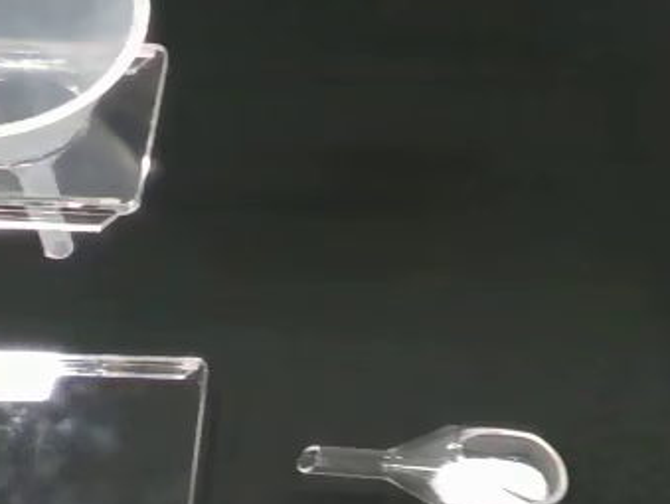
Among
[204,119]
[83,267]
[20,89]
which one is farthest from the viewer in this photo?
[204,119]

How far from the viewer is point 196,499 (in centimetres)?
48.4

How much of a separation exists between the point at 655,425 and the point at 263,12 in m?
0.34

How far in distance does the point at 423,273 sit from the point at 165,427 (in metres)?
0.14

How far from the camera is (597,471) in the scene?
49.8 cm

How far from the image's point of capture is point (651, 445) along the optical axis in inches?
19.97

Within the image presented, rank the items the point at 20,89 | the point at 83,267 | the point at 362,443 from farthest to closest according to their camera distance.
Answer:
1. the point at 83,267
2. the point at 362,443
3. the point at 20,89

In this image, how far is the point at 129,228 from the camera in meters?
0.59

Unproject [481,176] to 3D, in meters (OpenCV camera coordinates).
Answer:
(0.075, -0.038, 0.615)

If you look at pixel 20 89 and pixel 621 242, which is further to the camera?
pixel 621 242

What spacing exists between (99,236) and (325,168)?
119 mm

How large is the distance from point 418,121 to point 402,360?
0.526ft

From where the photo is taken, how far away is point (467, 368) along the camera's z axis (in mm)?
532

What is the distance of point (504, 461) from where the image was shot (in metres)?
0.49

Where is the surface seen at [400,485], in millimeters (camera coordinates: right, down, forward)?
(26, 94, 486)

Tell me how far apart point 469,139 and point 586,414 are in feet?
0.58

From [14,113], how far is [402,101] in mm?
324

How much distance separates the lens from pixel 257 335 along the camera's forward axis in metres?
0.54

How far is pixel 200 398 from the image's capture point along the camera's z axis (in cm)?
51.7

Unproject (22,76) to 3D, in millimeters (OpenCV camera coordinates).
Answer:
(-94, -53, 363)

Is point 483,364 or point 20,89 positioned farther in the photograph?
point 483,364

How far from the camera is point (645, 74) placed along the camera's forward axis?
673 millimetres

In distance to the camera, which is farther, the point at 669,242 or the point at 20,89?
the point at 669,242
